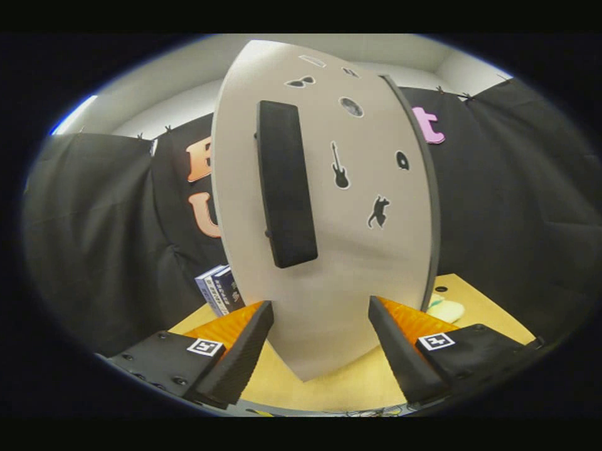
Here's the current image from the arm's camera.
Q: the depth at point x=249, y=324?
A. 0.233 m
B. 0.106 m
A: B.
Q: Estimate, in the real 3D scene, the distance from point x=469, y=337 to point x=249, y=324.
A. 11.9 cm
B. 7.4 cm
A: A.
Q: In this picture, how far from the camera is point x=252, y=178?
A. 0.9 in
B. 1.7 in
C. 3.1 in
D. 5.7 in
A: D.
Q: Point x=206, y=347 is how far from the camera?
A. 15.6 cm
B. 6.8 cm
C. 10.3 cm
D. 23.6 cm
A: B.
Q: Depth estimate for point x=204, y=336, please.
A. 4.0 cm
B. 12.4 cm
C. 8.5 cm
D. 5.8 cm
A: C.
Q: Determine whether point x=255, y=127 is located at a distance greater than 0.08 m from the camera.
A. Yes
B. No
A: A.
